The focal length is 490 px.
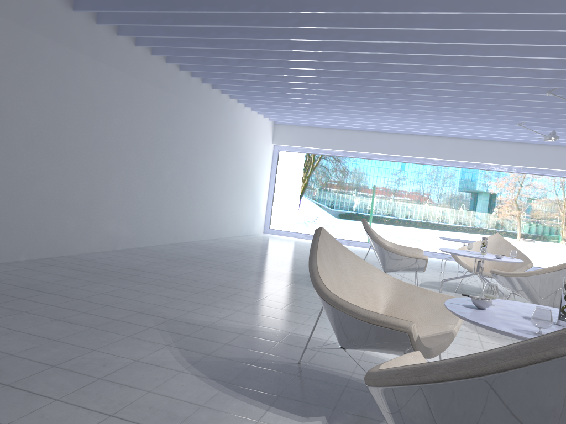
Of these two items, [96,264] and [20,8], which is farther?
[96,264]

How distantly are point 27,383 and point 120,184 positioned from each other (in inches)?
161

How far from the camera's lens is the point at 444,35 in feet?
14.6

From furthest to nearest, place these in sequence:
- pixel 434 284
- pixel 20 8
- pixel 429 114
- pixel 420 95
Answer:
pixel 429 114
pixel 420 95
pixel 434 284
pixel 20 8

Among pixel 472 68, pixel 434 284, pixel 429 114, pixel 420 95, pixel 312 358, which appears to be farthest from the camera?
pixel 429 114

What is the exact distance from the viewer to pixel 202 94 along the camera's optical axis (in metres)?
7.54

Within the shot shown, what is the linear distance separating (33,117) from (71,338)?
2712mm

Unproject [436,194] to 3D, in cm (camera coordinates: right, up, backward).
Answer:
(362, 41, -1153)

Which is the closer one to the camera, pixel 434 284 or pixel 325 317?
pixel 325 317

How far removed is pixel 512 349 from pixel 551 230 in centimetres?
1147

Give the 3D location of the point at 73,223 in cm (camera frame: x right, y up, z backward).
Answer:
(-222, -13, -520)

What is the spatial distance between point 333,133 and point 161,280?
6785mm

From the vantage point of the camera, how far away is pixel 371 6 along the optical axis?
13.0 feet

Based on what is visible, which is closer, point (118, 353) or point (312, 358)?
point (118, 353)

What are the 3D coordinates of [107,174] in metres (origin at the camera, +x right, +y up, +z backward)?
(-2.01, 0.43, -5.63)

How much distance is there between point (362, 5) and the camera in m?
3.97

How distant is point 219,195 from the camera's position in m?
8.60

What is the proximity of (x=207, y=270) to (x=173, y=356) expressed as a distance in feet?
8.93

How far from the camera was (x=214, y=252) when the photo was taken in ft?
22.5

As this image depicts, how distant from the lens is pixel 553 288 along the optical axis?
13.2ft

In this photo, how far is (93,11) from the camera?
4772mm

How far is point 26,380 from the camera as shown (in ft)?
6.75

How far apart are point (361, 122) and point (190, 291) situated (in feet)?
20.9
